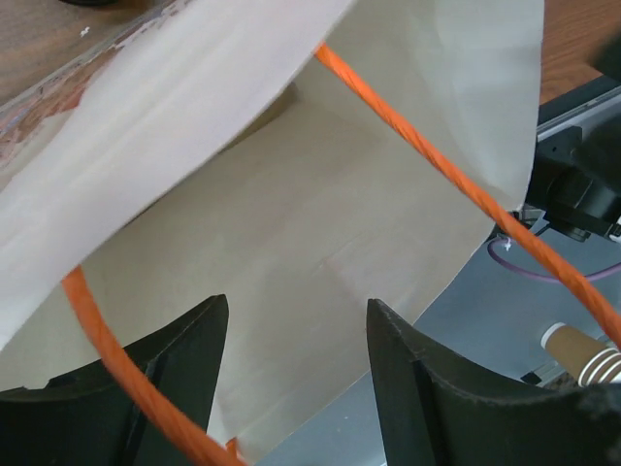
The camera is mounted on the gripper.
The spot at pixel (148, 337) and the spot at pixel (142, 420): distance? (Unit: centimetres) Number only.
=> 2.5
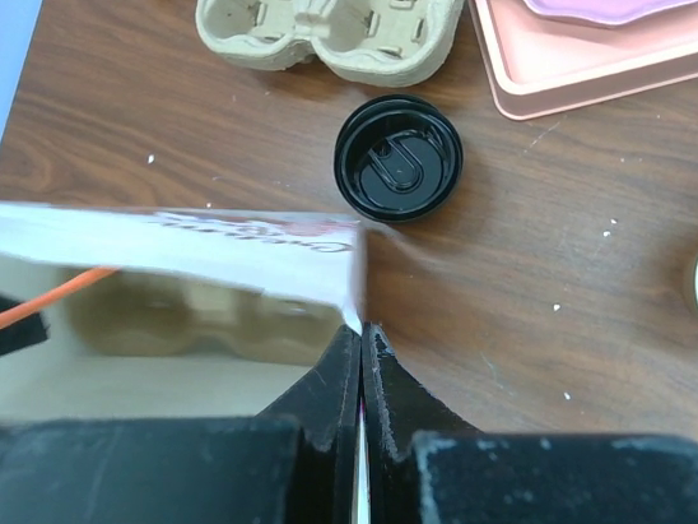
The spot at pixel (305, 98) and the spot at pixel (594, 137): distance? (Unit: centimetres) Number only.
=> 24.4
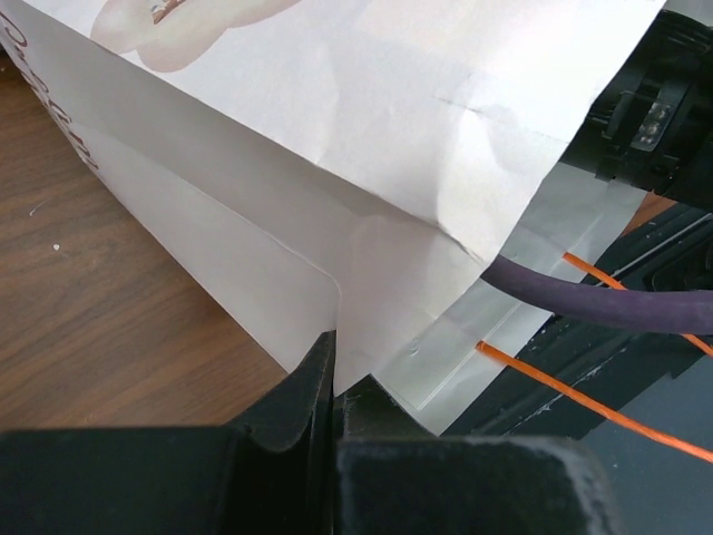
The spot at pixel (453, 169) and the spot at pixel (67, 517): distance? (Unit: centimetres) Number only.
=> 6.8
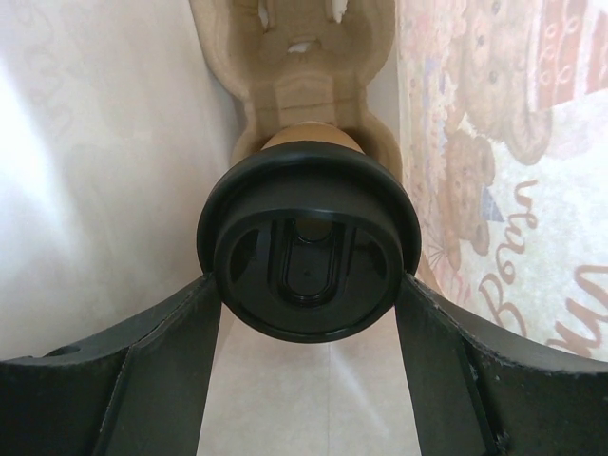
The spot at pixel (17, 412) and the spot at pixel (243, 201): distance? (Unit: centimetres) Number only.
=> 9.1
